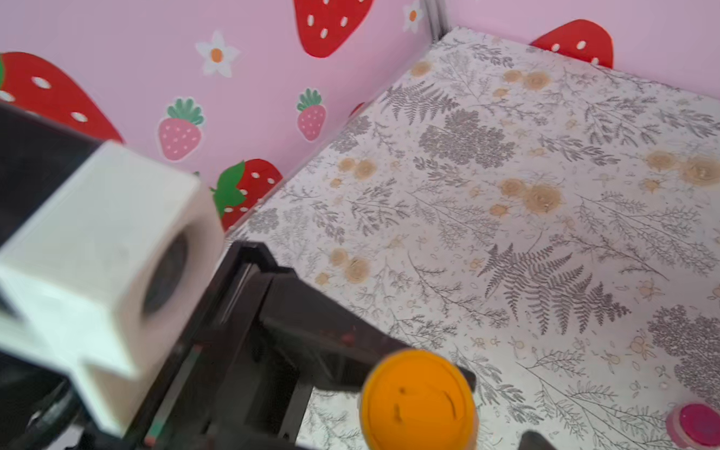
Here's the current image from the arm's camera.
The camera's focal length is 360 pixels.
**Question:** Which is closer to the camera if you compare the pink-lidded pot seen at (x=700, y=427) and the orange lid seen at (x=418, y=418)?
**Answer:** orange lid

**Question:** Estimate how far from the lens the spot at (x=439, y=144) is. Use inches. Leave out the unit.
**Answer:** 23.5

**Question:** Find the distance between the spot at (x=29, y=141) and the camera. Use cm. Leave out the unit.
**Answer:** 7.3

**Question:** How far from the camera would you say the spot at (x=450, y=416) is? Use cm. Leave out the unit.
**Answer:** 9.4

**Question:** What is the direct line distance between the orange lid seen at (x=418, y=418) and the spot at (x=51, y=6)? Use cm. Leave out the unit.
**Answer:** 59.0

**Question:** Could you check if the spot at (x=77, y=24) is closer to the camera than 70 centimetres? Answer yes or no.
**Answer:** yes

